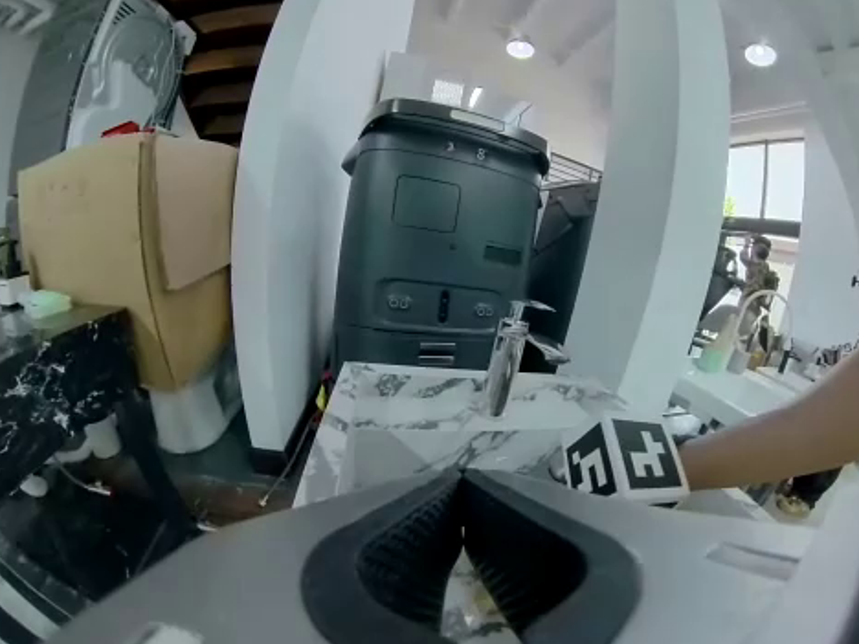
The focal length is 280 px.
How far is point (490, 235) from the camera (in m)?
0.70
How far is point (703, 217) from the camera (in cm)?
45.7
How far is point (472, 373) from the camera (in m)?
0.44
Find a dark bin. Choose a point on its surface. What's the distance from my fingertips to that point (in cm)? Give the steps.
Where the fingertips would meet: at (483, 466), depth ~ 11.0 cm
Dark bin: at (435, 241), depth ~ 66.3 cm
Ahead = object depth - fingertip depth = 66.3 - 11.0 = 55.3 cm
Right of the fingertips ~ -7.8 cm
Down from the fingertips ~ -29.5 cm
Straight-line distance = sqrt(ahead**2 + right**2 + down**2) = sqrt(55.3**2 + (-7.8)**2 + (-29.5)**2) = 63.2 cm
